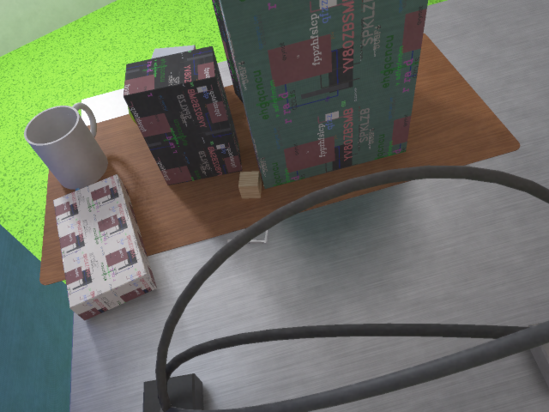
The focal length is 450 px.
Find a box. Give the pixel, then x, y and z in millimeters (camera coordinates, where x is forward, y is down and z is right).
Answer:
(101, 248), at (551, 52, -214)

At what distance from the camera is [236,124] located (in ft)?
2.322

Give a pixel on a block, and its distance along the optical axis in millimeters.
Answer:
(250,184), 595 millimeters

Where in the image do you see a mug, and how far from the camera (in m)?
[69,151], 0.615 m

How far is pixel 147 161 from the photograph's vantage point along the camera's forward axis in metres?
0.684

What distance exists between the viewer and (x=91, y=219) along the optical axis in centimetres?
58.1

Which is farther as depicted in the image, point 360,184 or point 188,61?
point 188,61

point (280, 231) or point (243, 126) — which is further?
point (243, 126)

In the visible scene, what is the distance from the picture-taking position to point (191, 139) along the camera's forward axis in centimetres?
58.4

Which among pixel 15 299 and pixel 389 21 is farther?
pixel 15 299

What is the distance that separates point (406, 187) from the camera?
0.593 metres

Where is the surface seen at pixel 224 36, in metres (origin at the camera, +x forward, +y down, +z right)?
(0.649, -0.245, -0.073)

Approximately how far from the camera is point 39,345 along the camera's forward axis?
1.032 m

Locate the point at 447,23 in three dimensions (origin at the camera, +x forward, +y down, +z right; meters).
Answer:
(0.790, -0.316, 0.299)

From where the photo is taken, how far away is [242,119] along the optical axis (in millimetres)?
712

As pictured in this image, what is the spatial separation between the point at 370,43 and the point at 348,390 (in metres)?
0.355

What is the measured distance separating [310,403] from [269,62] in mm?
330

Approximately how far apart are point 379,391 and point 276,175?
38.5 centimetres

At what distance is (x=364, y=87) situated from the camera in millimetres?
522

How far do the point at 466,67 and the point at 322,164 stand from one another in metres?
0.305
